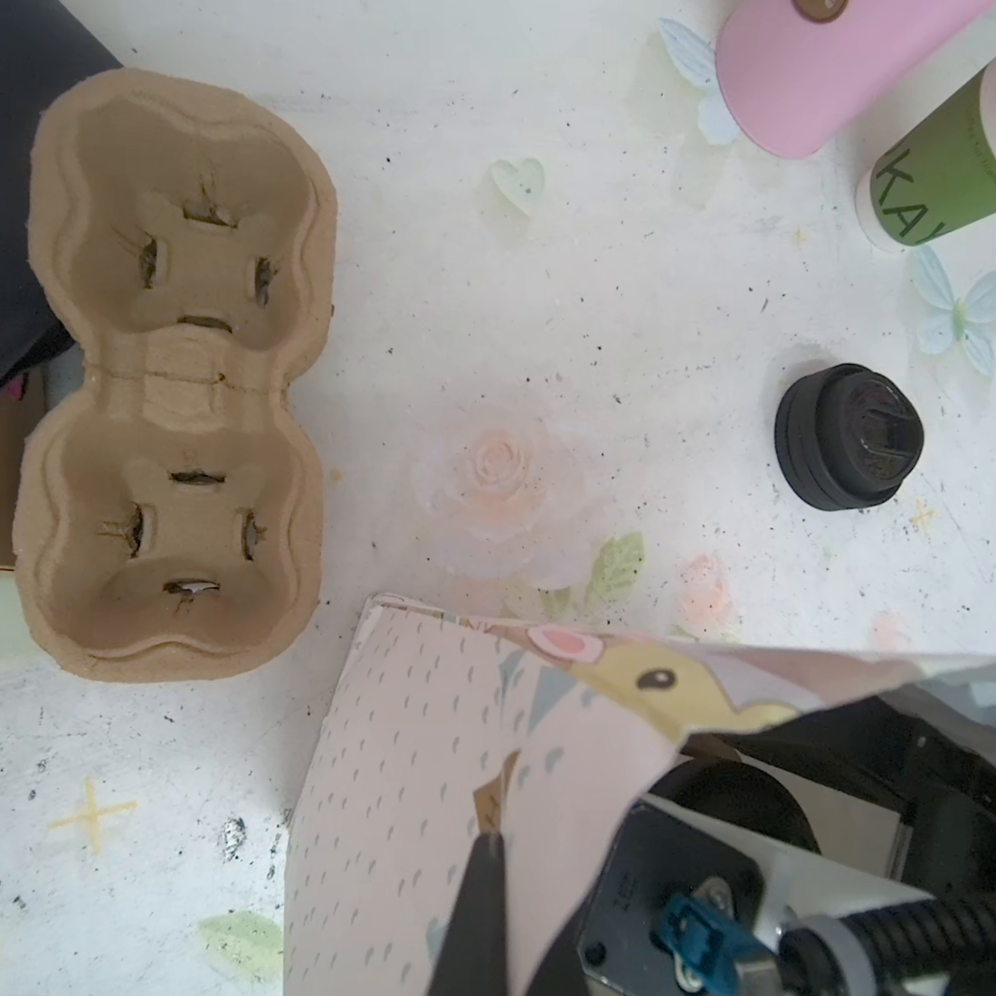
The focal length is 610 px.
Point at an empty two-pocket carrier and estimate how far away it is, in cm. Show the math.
Pixel: (175, 376)
Opposite edges: (162, 681), (186, 80)
Apparent size = sqrt((186 - 162)^2 + (681 - 80)^2) = 601 px
Actual size: about 21.6 cm
Distance from the camera = focal length * actual size / apparent size = 610 * 21.6 / 601 = 21.9 cm
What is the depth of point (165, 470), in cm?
26.6
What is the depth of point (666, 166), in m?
0.395
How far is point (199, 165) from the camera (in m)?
0.254
